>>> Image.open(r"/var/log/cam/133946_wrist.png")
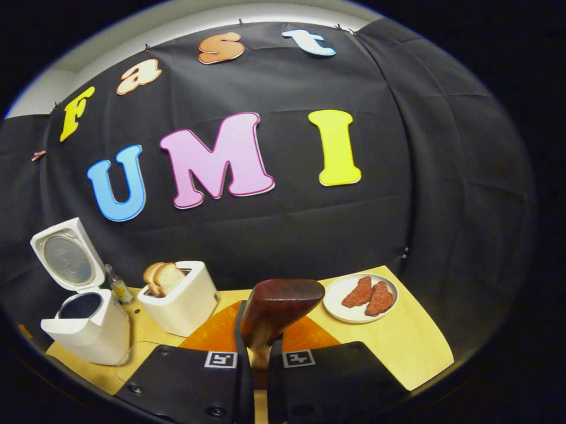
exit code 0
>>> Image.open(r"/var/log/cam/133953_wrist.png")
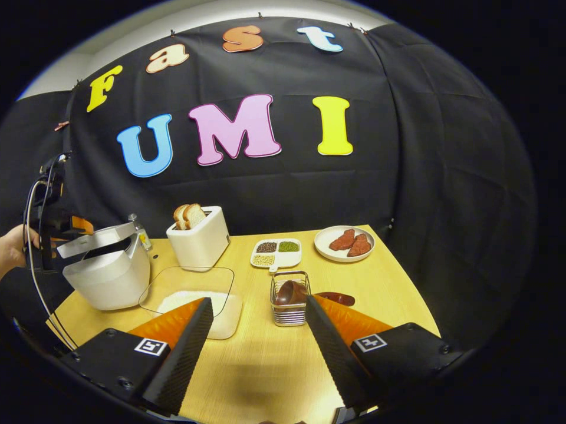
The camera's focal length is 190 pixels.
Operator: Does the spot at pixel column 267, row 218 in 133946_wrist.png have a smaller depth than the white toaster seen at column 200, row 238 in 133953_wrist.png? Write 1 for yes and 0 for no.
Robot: 0
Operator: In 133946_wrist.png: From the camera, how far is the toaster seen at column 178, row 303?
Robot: 33.4 cm
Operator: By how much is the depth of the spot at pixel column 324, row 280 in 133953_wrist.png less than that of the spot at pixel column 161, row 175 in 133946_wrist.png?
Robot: 9.2 cm
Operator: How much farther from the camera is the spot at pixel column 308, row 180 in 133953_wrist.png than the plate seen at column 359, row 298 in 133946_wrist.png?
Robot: 36.6 cm
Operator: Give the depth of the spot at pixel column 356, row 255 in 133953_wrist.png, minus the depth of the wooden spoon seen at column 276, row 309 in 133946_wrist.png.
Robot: 46.5 cm
